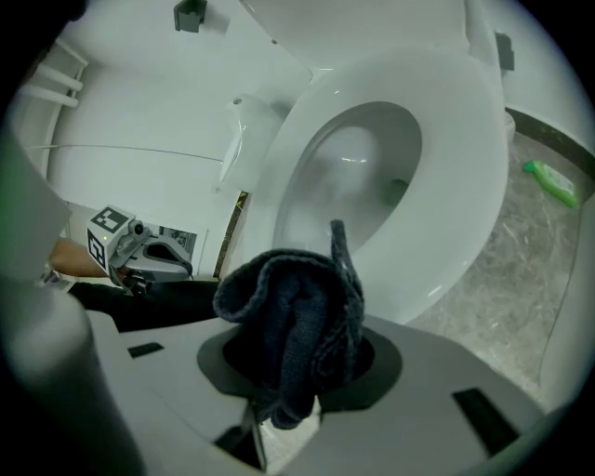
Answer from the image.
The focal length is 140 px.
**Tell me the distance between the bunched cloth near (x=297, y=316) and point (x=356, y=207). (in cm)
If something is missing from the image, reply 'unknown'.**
34.8 centimetres.

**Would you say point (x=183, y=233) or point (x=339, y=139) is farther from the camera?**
Point (x=183, y=233).

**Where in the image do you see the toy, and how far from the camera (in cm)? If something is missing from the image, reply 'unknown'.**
unknown

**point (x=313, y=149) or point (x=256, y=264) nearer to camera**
Point (x=256, y=264).

